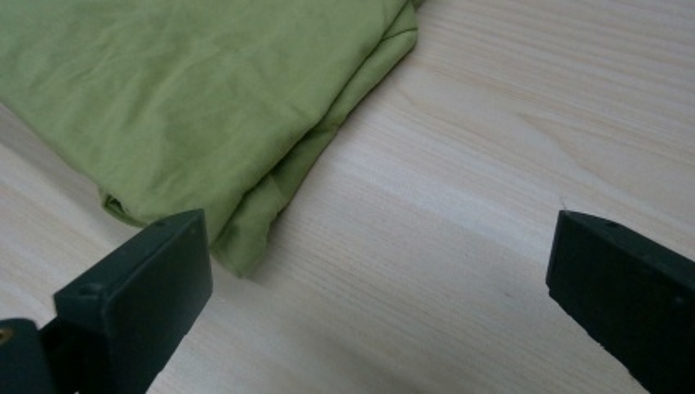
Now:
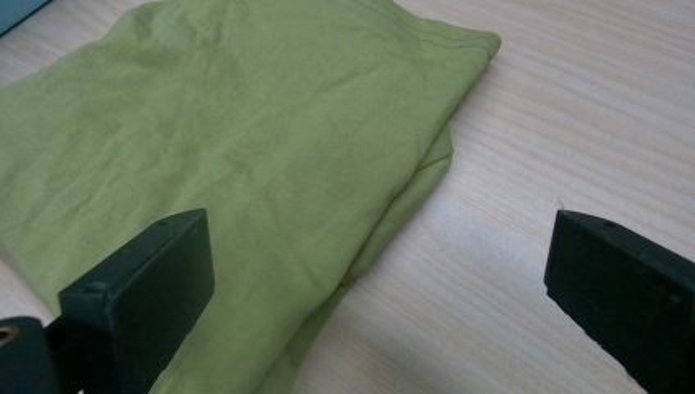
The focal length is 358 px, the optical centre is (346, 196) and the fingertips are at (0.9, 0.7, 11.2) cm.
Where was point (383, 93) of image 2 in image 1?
out of view
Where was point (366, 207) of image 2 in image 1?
[342, 58]
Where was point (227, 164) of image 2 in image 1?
[215, 47]
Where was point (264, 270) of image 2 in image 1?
[254, 110]
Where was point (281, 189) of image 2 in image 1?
[265, 58]
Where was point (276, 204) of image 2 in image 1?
[262, 68]
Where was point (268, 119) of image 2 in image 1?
[251, 15]
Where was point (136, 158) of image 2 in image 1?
[132, 42]
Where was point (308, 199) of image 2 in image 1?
[291, 62]
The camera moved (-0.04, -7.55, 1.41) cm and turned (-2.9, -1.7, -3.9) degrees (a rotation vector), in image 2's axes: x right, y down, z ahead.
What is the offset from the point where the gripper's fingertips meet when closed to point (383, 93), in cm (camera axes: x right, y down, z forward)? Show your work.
Match in image 1: out of view, so can't triangulate
Depth ≈ 17.4 cm
Right of the camera = (x − centre x) × depth / focal length = (383 − 346) × 17.4 / 358 = 1.8 cm
Down from the camera = (y − centre y) × depth / focal length = (93 − 196) × 17.4 / 358 = -5.0 cm
Offset = (right, down, depth) − fingertips = (1.8, -5.0, 17.4) − (0.9, 0.7, 11.2) = (0.9, -5.7, 6.2) cm
Would closing now pinch that exact spot? no
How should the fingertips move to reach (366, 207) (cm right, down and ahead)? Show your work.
Match in image 1: (342, 58)
Lens distortion: small
Without the rotation = (342, 58) rotated by (2.9, 1.7, 3.9) degrees = (363, 37)
Parallax in y = 37 − 207 = -170 px
Pixels from centre = 37 − 196 = -159 px
Depth = (focal length × move down − pixels from centre × move ahead) / parallax = (358 × (-7.55) − (-159) × 1.41) / (-170) = (-2702.9 − (-224.19)) / (-170) = -2478.71 / (-170) = 14.6 cm
Right of the camera = (x − centre x) × depth / focal length = (366 − 346) × 14.6 / 358 = 0.8 cm
Down from the camera = (y − centre y) × depth / focal length = (207 − 196) × 14.6 / 358 = 0.4 cm
Offset = (right, down, depth) − fingertips = (0.8, 0.4, 14.6) − (0.9, 0.7, 11.2) = (-0.1, -0.3, 3.4) cm
Would closing now pinch that exact spot? no
